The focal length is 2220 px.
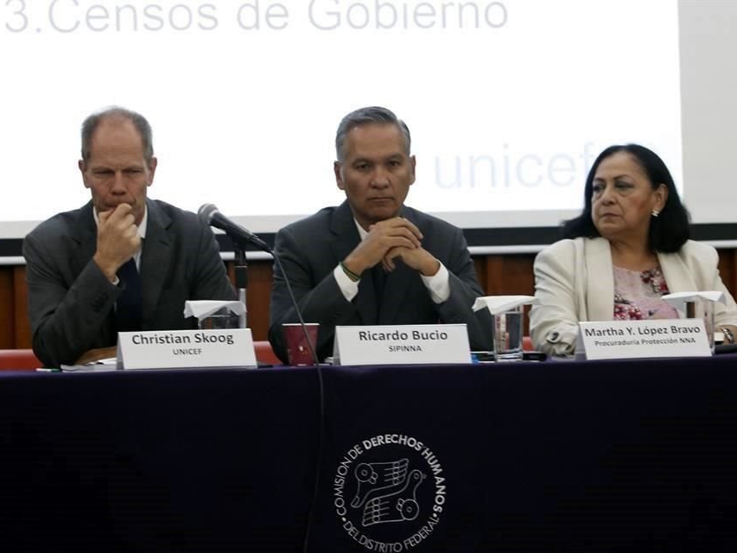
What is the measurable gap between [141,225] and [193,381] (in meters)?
2.06

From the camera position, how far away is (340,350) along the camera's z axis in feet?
13.5

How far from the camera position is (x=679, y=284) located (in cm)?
631

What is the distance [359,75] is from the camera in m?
8.12

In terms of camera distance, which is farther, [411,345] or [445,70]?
[445,70]

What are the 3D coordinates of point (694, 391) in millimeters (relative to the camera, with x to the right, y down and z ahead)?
(595, 211, 4060)

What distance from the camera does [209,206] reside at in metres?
4.60

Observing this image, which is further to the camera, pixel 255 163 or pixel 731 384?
pixel 255 163

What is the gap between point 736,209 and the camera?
8.39m

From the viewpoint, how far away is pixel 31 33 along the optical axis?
801 cm

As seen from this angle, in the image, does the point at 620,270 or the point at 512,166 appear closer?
the point at 620,270

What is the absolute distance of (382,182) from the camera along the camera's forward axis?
5.78 metres

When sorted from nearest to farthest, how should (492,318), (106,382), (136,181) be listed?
(106,382), (492,318), (136,181)

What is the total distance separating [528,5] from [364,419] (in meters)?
4.45

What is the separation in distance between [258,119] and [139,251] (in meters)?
2.29

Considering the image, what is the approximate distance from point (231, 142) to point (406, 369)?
4164mm

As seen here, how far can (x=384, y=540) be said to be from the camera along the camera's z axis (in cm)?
389

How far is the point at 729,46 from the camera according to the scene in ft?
27.2

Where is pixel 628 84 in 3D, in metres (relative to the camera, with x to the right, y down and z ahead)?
(0.97, -0.71, 8.25)

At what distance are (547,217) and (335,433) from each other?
4403 millimetres

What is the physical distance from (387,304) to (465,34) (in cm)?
263

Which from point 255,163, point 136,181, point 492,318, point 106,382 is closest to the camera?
point 106,382

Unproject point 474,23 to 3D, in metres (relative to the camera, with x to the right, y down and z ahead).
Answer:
(0.39, -0.93, 8.18)
